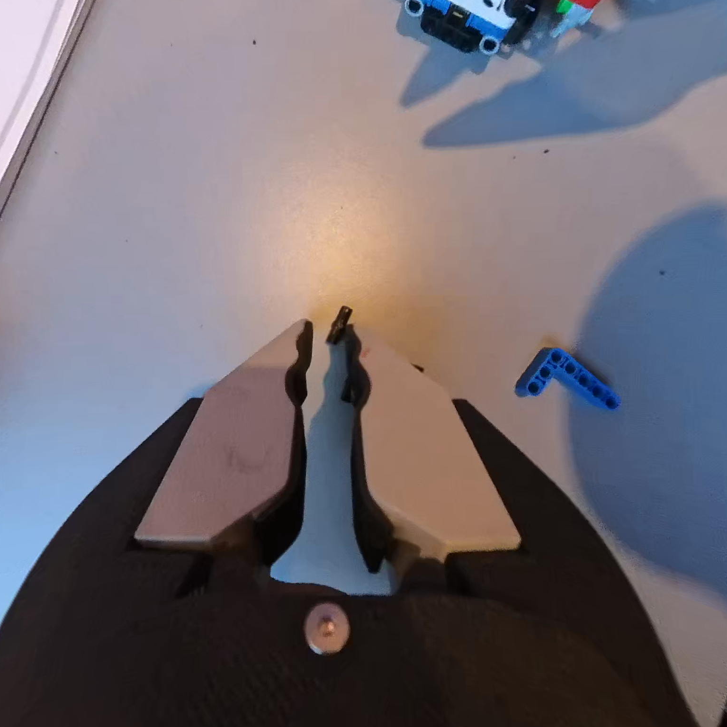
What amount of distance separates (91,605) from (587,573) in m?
0.07

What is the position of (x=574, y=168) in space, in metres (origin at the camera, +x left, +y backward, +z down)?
(-0.088, -0.170, -0.083)

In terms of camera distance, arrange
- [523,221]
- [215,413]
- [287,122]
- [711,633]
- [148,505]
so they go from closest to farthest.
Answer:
[148,505], [215,413], [287,122], [523,221], [711,633]

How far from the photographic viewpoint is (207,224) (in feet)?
0.47

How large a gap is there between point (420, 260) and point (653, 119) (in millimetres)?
119

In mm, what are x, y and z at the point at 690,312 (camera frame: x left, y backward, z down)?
(-146, -186, -23)

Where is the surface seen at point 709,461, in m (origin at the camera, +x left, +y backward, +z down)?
(-0.160, -0.193, 0.045)

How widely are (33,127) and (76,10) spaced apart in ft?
0.14

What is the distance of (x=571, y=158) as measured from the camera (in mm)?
170

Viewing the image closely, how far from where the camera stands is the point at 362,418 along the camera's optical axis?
0.293ft

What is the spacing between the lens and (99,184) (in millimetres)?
134

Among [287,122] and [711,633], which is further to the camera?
[711,633]

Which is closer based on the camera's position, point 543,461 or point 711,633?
point 543,461

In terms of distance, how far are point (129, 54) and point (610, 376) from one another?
0.23 meters

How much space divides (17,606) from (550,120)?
0.22 metres

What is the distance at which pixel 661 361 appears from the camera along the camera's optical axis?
0.607 ft

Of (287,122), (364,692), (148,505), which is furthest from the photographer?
(287,122)

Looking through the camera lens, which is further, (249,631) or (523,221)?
(523,221)

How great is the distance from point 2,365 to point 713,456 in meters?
0.31

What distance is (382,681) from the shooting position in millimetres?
46

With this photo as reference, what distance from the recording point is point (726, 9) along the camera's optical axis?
178 mm

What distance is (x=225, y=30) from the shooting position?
0.14 m

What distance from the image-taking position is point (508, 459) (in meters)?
0.08
